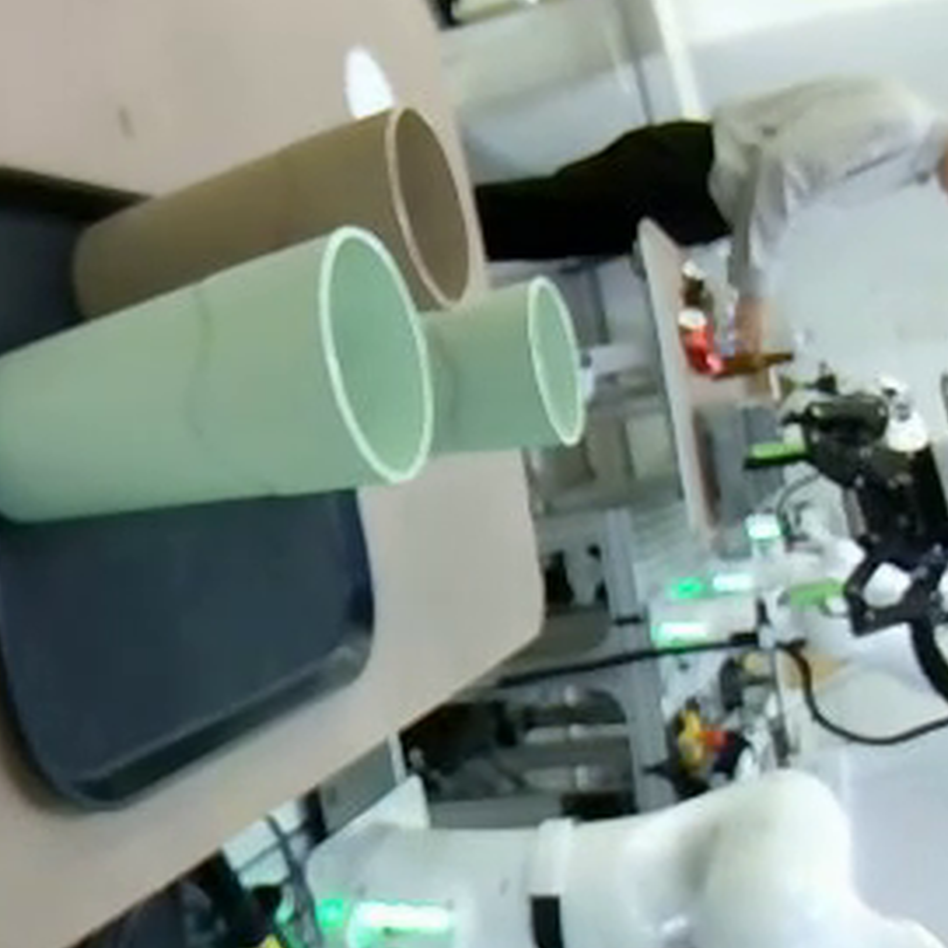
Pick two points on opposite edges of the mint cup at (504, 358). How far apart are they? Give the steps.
Physical size ≈ 7.9 cm
Endpoints: (500, 291), (510, 448)
Size in pixels = √((510 - 500)² + (448 - 291)²) = 157 px
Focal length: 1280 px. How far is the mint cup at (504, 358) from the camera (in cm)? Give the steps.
Depth = focal length · physical size / size in pixels = 1280 · 7.9 / 157 = 64.4 cm
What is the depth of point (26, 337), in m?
0.51
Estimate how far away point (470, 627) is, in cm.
93.2
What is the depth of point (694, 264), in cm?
246.5
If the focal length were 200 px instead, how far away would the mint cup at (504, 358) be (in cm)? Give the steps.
Depth = focal length · physical size / size in pixels = 200 · 7.9 / 157 = 10.1 cm
